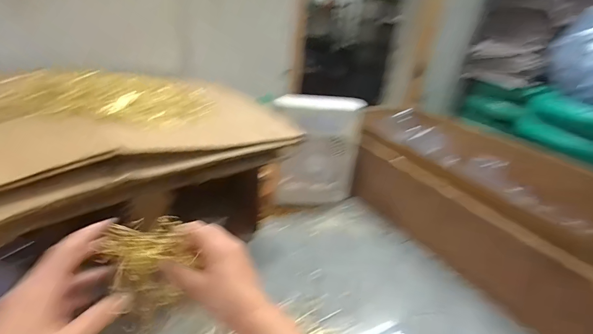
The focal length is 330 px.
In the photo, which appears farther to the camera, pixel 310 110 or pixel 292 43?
pixel 292 43

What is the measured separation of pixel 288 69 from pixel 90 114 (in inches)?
27.60

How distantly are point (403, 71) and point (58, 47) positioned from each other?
1.38m

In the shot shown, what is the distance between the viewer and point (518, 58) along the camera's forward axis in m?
1.38

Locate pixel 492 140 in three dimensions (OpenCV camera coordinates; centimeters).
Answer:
(72.3, -9.8, 122.8)

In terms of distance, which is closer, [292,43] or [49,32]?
[49,32]

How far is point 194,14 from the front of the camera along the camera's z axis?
80.6cm

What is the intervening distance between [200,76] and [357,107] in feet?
1.35

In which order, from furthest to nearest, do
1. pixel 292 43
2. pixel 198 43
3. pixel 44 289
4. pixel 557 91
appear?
pixel 557 91
pixel 292 43
pixel 198 43
pixel 44 289

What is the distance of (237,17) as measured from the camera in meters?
0.89

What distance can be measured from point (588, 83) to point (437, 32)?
0.61 m

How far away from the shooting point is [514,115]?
131.9 cm

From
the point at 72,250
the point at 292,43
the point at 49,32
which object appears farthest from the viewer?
the point at 292,43

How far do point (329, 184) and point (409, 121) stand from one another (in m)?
0.39

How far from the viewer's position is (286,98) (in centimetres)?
77.4

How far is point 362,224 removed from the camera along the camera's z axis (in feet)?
2.56

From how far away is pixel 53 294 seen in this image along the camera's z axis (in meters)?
0.25

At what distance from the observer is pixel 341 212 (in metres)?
0.83

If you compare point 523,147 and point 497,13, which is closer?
point 523,147

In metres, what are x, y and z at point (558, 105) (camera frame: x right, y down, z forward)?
(0.908, -0.214, 1.155)

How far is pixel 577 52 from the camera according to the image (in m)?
1.11

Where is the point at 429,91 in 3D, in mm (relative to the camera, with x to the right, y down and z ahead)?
(601, -341, 1507)

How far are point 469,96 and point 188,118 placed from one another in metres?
1.45
